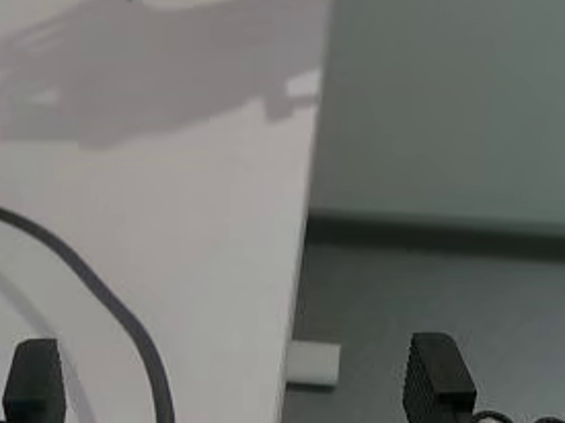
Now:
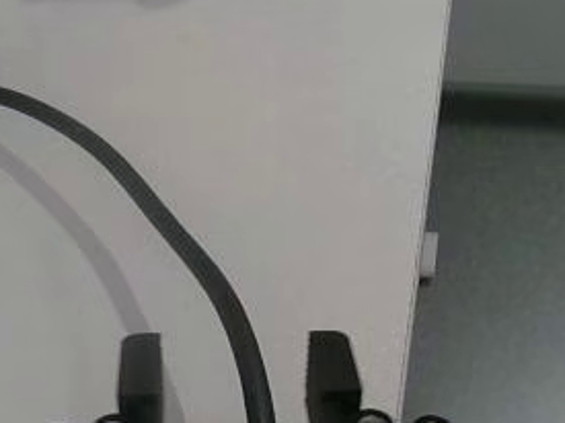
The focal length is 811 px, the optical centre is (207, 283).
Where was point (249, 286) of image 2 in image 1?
[169, 348]
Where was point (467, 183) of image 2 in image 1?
[364, 300]
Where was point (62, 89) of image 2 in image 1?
[29, 207]
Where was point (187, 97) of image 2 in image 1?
[124, 214]
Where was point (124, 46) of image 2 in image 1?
[76, 176]
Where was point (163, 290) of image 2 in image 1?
[105, 351]
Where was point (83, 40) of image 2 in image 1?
[44, 171]
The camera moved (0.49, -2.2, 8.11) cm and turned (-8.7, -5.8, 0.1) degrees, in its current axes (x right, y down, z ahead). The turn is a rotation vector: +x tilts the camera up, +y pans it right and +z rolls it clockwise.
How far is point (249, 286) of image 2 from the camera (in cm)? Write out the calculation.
Match in image 1: (169, 348)
Lens distortion: small
Corrected for the turn = (169, 348) rotated by (8.7, 5.8, -0.1) degrees = (251, 225)
Parallax in y = 225 - 286 = -61 px
Pixels from centre = 225 - 283 = -58 px
Depth = (focal length · move down - pixels from centre · move ahead) / parallax = (811 · (-2.2) - (-58) · 8.11) / (-61) = (-1784.2 - (-470.38)) / (-61) = -1313.82 / (-61) = 21.5 cm
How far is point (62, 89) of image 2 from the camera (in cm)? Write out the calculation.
Match in image 1: (29, 207)
Lens distortion: small
Corrected for the turn = (29, 207) rotated by (8.7, 5.8, -0.1) degrees = (110, 83)
Parallax in x = 110 - 62 = 48 px
Pixels from centre = 110 - 207 = -97 px
Depth = (focal length · move right - pixels from centre · move ahead) / parallax = (811 · 0.49 - (-97) · 8.11) / 48 = (397.39 - (-786.67)) / 48 = 1184.06 / 48 = 24.7 cm
